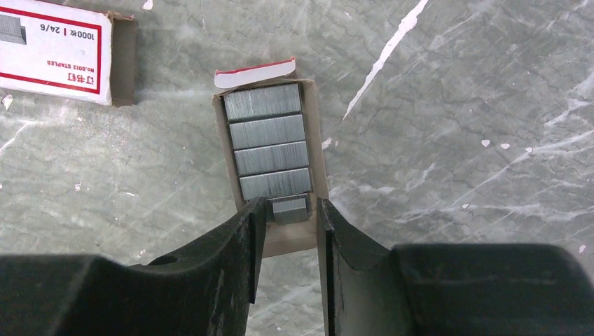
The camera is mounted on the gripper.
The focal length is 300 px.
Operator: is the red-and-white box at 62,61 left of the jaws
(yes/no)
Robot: Yes.
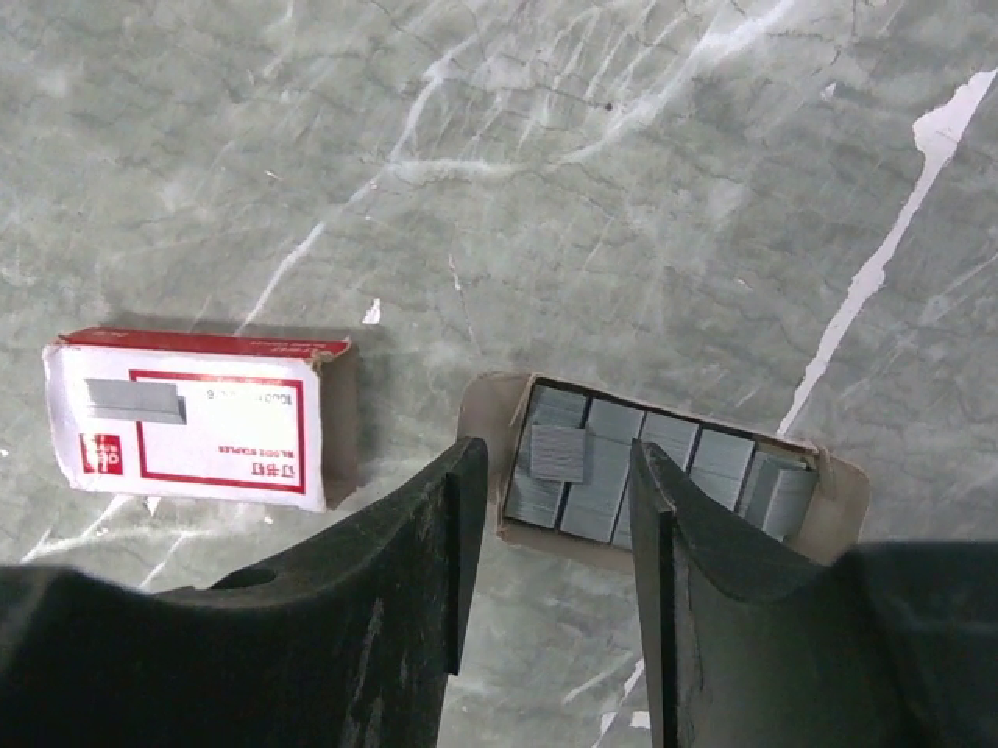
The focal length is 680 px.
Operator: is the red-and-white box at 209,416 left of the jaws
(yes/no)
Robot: Yes.
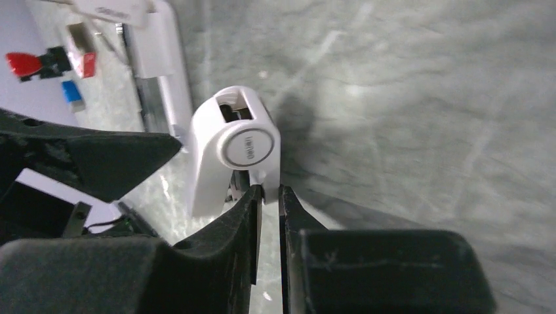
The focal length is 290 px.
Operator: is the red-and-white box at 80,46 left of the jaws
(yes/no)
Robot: Yes.
